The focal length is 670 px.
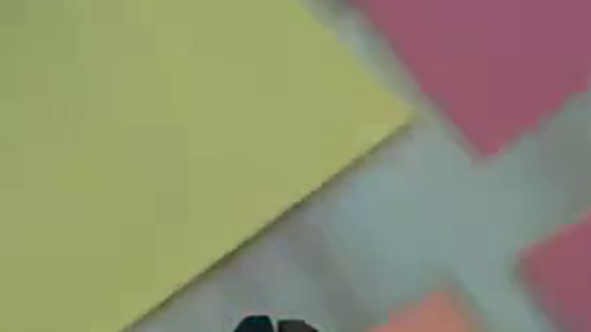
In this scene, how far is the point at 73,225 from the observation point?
7.64 inches

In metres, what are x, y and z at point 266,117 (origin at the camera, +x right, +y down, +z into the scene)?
(-0.010, -0.015, 0.213)

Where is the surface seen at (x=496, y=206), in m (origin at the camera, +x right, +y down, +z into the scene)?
(0.060, 0.013, 0.211)

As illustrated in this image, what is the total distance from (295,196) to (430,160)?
4.3cm

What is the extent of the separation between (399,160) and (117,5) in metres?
0.105

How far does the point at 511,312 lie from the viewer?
0.199m

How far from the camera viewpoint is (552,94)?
0.226 metres

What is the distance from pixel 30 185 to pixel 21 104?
0.091ft

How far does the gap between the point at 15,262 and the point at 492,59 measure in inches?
6.38

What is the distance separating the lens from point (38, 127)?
0.204m

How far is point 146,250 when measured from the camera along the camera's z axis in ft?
0.635

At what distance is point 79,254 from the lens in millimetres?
191

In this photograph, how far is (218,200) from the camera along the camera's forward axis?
0.662 feet

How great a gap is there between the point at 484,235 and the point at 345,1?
0.088 metres

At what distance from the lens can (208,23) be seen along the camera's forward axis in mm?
223

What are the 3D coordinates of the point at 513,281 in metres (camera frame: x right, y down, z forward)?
(0.063, 0.034, 0.202)

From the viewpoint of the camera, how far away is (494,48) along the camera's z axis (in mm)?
230

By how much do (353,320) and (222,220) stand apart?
0.048 metres
